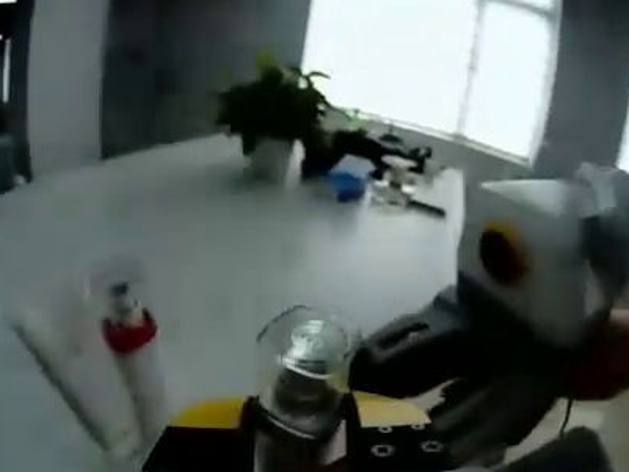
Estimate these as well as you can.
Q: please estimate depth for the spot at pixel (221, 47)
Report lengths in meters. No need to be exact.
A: That's 2.28 m.
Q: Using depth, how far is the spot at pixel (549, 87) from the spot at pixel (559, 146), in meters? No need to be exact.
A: The distance is about 0.38 m.
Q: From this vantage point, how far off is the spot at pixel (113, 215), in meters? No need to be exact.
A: About 0.62 m.
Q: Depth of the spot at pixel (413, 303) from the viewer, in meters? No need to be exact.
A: That's 0.51 m.
